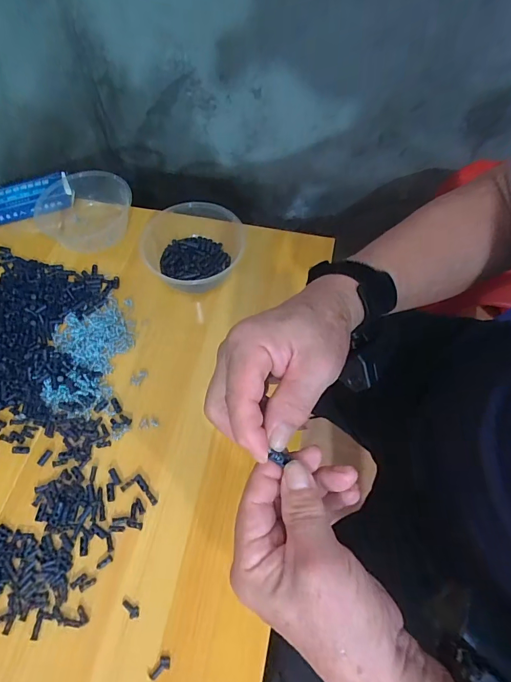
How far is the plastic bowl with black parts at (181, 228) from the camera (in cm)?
53.8
